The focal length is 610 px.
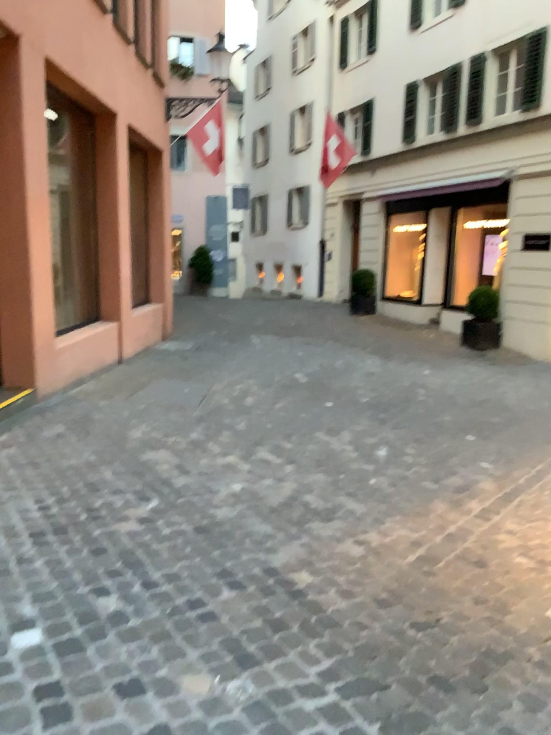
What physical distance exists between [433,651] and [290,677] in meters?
0.59

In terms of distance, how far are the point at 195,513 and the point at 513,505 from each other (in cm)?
219

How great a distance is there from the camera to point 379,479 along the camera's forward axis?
14.5ft

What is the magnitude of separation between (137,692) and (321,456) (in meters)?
3.11

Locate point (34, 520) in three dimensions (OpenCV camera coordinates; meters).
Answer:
(-1.18, 0.79, 3.02)

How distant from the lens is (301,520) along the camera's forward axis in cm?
343

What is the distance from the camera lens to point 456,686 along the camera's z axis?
2025mm

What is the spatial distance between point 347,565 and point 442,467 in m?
2.18

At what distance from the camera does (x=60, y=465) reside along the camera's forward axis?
387 cm

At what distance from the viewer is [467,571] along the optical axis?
3.01 meters

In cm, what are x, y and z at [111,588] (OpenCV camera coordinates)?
(-64, 91, 242)

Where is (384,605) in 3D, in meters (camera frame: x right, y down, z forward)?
(0.46, 1.03, 2.56)

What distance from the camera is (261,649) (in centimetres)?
212

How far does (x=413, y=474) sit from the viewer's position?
4633mm

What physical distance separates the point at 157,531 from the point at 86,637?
0.94 metres

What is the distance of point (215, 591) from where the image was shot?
2.49 metres

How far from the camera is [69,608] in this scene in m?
2.25
